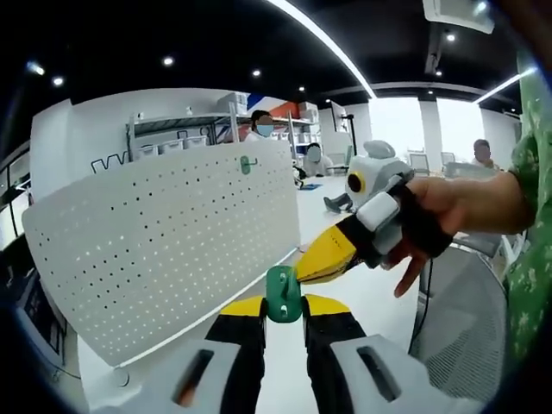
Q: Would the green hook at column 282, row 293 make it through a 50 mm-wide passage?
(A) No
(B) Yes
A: (B) Yes
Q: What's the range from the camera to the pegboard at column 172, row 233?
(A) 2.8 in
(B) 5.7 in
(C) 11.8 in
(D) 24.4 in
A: (C) 11.8 in
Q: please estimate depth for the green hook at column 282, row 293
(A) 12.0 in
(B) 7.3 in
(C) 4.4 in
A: (C) 4.4 in
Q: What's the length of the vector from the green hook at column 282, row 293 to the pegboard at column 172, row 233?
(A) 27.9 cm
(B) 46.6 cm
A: (A) 27.9 cm
